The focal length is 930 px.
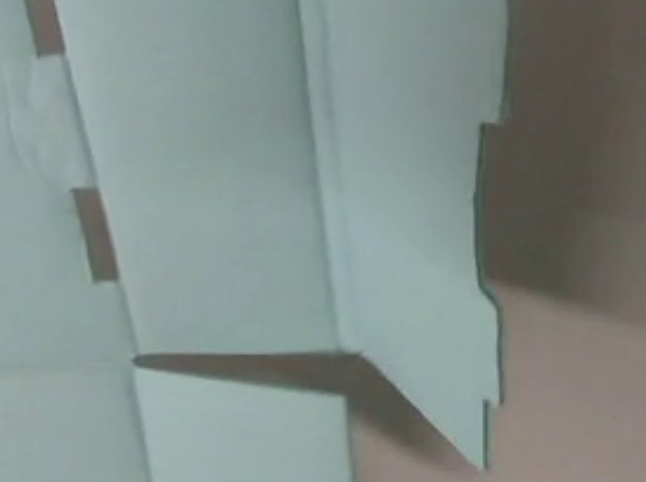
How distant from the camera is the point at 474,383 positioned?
138 mm

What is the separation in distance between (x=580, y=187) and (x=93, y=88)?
0.286 ft

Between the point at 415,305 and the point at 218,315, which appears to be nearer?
the point at 415,305

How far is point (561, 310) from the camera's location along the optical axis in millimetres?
171

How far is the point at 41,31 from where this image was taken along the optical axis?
15.2cm

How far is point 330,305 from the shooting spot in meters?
0.17

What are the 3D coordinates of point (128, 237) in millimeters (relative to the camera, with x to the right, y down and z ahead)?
(-35, -1, 170)

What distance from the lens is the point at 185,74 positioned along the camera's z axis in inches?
5.86

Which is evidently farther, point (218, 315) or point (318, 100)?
point (218, 315)

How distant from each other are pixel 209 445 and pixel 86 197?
55mm

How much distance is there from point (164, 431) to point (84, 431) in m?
0.02

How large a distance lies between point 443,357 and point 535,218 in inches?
1.71

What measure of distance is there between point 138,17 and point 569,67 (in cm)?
7.7

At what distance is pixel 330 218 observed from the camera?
15.7 cm

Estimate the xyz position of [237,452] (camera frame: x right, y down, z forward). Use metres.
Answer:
(-0.016, 0.041, 0.186)

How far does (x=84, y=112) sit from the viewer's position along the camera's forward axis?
158 millimetres

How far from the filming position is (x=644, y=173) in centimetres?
15.8

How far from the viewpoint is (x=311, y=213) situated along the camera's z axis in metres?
0.16

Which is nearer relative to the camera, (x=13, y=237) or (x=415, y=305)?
(x=415, y=305)

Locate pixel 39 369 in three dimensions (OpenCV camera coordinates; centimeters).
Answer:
(-5.5, 2.5, 18.8)

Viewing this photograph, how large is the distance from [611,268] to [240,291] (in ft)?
0.22
